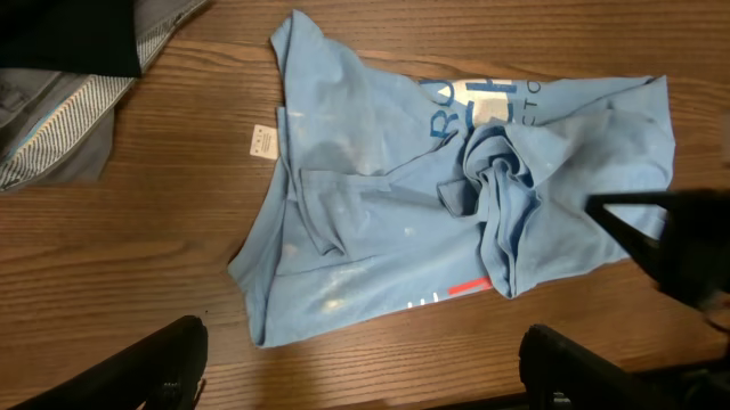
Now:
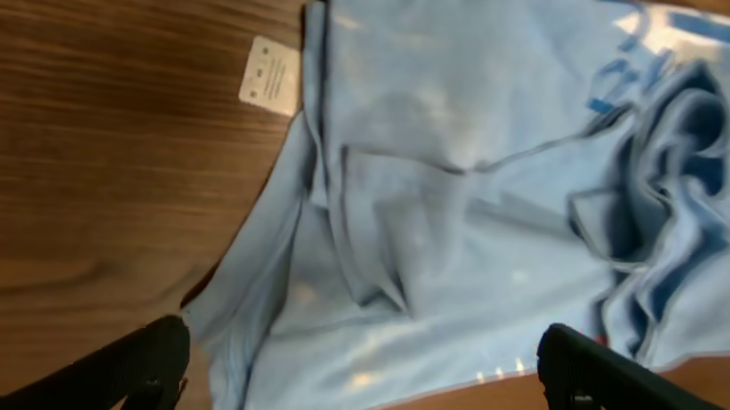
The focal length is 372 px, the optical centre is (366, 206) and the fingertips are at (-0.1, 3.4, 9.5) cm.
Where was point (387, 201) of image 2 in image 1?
[324, 193]
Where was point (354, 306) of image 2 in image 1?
[321, 257]
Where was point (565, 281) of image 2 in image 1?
[443, 234]
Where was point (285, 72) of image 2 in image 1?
[271, 139]
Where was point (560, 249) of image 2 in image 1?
[431, 214]
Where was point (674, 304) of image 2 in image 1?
[524, 246]
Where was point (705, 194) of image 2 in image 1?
[514, 175]
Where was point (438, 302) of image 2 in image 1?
[364, 248]
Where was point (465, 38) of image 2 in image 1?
[353, 112]
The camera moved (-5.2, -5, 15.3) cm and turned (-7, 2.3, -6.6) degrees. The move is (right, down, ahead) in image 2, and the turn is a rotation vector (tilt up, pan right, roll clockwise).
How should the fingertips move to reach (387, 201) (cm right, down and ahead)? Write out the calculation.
In image 1: (324, 193)
Lens distortion: small
With the camera's turn undone = (324, 193) rotated by (7, -2.3, 6.6) degrees = (313, 141)
Shift in x = 313 - 387 = -74 px
Pixels from centre = 313 - 366 = -53 px
Depth = (focal length * move right - pixels from centre * move ahead) / shift = (372 * (-5.2) - (-53) * 15.3) / (-74) = (-1934.4 - (-810.9)) / (-74) = -1123.5 / (-74) = 15.2 cm
Right of the camera = (x - centre x) * depth / focal length = (387 - 366) * 15.2 / 372 = 0.9 cm
Down from the camera = (y - centre y) * depth / focal length = (201 - 206) * 15.2 / 372 = -0.2 cm
From the fingertips = (right, down, depth) - fingertips = (0.9, -0.2, 15.2) - (-0.1, 3.4, 9.5) = (1.0, -3.6, 5.7) cm
Between the fingers? no
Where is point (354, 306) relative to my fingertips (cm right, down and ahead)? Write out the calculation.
In image 1: (321, 257)
Lens distortion: small
With the camera's turn undone = (321, 257) rotated by (7, -2.3, 6.6) degrees = (303, 205)
Shift in y = 205 - 306 = -101 px
Pixels from centre = 205 - 206 = -1 px
Depth = (focal length * move down - pixels from centre * move ahead) / shift = (372 * (-5) - (-1) * 15.3) / (-101) = (-1860 - (-15.3)) / (-101) = -1844.7 / (-101) = 18.3 cm
Right of the camera = (x - centre x) * depth / focal length = (354 - 366) * 18.3 / 372 = -0.6 cm
Down from the camera = (y - centre y) * depth / focal length = (306 - 206) * 18.3 / 372 = 4.9 cm
From the fingertips = (right, down, depth) - fingertips = (-0.6, 4.9, 18.3) - (-0.1, 3.4, 9.5) = (-0.5, 1.5, 8.8) cm
Between the fingers? no
